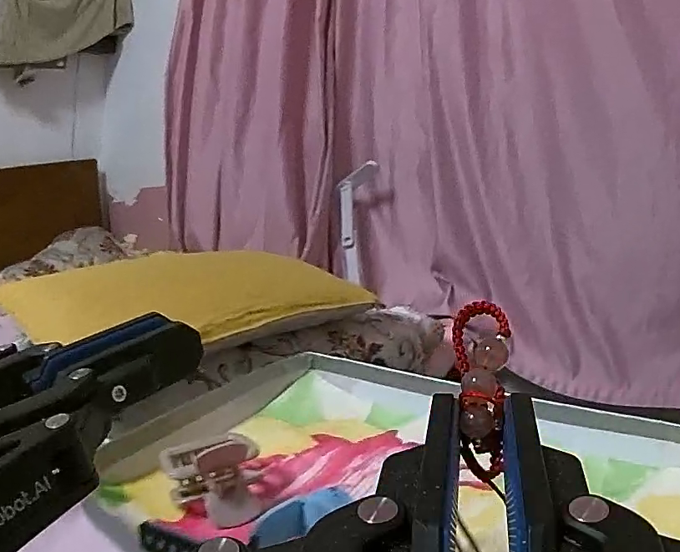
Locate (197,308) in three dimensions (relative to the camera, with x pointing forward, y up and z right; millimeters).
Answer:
(701, -44, -201)

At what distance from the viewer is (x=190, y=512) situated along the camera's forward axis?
0.274 metres

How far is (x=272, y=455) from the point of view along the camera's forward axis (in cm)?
34.2

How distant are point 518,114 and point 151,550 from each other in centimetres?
123.4

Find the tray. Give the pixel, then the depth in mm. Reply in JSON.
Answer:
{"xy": [636, 427], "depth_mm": 299}

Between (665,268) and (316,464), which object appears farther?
(665,268)

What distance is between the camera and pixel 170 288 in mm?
737

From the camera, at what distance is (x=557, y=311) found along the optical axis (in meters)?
1.224

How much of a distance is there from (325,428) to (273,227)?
4.581ft

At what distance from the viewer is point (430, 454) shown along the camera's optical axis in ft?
0.293

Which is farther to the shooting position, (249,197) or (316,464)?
(249,197)

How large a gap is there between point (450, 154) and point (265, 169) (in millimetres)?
676

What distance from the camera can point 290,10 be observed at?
1.467 m

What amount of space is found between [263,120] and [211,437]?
1468mm

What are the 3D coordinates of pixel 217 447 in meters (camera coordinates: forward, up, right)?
(0.275, -0.094, -0.073)

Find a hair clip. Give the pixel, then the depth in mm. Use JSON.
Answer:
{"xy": [215, 473], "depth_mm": 272}

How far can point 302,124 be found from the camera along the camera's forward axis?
1593 mm

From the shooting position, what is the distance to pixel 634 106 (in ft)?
3.208

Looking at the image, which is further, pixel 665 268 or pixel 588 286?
pixel 588 286
